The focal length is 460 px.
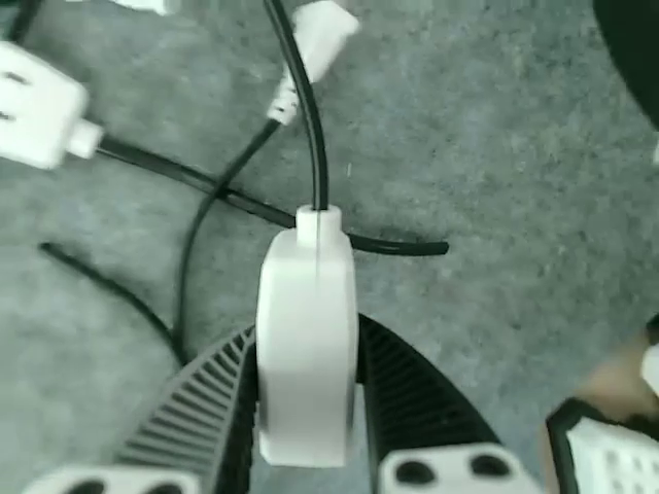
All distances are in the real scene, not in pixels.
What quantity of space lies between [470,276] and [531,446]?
7.1 centimetres

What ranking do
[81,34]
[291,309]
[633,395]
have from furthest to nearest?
[633,395], [81,34], [291,309]

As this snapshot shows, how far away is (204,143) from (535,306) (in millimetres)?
138

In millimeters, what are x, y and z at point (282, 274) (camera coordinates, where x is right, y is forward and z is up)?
(-11, 108, -6)

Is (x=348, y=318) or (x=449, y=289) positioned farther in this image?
(x=449, y=289)

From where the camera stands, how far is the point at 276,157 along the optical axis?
16.9cm

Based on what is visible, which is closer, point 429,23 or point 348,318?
point 348,318

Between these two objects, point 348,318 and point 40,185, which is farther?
point 40,185

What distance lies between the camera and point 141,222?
166mm

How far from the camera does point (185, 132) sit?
166 millimetres

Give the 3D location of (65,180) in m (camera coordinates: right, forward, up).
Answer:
(-0.092, 0.164, 0.024)

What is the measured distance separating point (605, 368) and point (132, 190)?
191 millimetres

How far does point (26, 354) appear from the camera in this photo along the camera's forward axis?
0.165m

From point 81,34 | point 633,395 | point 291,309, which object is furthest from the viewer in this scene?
point 633,395

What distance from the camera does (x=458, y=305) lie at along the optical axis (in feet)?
0.577

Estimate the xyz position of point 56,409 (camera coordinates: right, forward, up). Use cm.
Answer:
(-9.7, 16.6, -5.8)

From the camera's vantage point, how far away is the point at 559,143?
0.577ft

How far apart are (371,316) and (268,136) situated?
0.249 ft

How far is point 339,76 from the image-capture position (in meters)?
0.169

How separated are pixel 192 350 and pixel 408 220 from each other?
9.3 cm

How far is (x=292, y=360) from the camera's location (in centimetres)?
10.7

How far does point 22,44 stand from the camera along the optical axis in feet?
0.526

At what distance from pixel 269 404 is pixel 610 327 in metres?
0.142
